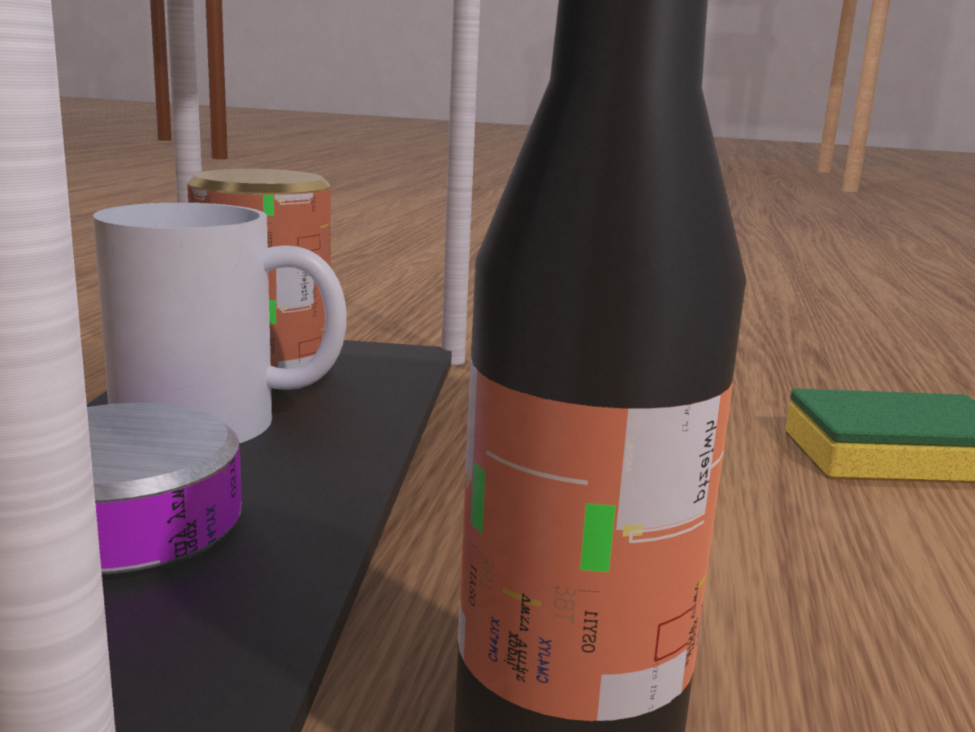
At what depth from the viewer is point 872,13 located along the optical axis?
1597 millimetres

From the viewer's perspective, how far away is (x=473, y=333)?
0.209 meters

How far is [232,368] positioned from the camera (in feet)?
1.365

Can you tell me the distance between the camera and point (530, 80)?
10.535 feet

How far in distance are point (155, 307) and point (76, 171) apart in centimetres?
117.1

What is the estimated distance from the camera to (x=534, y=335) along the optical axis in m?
0.188

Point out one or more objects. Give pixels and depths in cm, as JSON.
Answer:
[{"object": "mug", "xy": [201, 310], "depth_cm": 40.0}]

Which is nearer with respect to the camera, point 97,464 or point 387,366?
point 97,464

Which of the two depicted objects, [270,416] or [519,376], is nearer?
[519,376]

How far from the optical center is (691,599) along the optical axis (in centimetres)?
21.2

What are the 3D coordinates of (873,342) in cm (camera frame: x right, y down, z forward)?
(28.6, -1.8, 69.0)

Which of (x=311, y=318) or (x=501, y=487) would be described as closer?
(x=501, y=487)

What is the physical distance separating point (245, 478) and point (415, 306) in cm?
34.9

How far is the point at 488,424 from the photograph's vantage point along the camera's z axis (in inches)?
7.98

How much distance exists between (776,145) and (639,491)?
9.492 ft

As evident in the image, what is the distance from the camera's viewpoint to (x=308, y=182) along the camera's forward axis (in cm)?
47.8

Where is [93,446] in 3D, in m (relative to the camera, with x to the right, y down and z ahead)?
(-0.140, 0.029, 0.331)

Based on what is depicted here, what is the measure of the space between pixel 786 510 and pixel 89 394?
364mm
